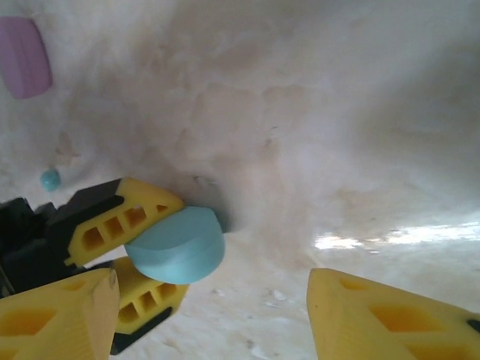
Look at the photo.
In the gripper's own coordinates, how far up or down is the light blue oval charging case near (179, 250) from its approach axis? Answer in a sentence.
Move the gripper 1.4in down.
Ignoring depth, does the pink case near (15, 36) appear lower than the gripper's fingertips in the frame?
No.
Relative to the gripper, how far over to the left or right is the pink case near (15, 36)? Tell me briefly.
About 5.4in to the left, I think.
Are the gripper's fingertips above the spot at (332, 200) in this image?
No.
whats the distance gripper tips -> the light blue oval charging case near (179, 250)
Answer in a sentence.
The gap is 2.7in.
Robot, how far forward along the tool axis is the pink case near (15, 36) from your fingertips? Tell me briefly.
Approximately 7.1in.
